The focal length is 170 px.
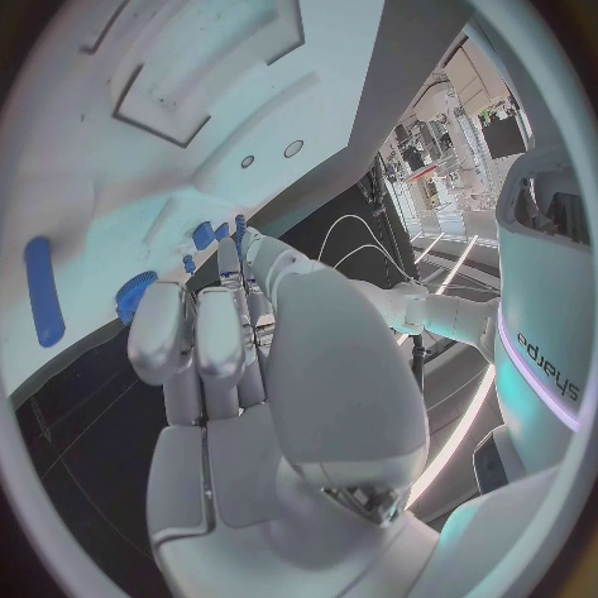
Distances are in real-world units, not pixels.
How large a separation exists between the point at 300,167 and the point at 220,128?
0.146m

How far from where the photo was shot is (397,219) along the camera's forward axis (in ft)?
3.870

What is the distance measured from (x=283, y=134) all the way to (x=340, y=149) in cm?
15.3

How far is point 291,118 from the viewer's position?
105mm

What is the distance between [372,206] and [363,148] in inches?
15.99

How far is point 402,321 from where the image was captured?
0.406 meters

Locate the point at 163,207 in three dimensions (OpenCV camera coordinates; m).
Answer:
(-0.107, -0.058, 0.102)

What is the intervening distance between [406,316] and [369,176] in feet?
1.629

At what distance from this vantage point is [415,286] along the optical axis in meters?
0.419

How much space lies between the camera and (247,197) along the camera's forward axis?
189mm

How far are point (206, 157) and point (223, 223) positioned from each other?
0.112m

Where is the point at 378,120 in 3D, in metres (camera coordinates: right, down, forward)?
(0.120, -0.212, 0.184)

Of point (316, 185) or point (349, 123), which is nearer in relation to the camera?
point (349, 123)

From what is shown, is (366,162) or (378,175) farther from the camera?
(378,175)

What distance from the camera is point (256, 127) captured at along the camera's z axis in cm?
9.4

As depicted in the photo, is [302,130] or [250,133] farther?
[302,130]

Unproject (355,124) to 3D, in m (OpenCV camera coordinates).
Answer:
(0.075, -0.180, 0.169)

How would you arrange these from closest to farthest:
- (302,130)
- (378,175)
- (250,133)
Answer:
(250,133)
(302,130)
(378,175)

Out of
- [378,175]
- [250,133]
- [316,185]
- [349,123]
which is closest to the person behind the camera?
[250,133]

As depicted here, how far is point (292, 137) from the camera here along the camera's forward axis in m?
0.130

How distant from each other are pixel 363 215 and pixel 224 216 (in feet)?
2.007

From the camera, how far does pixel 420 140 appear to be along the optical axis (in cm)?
198.6

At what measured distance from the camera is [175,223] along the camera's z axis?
0.424ft
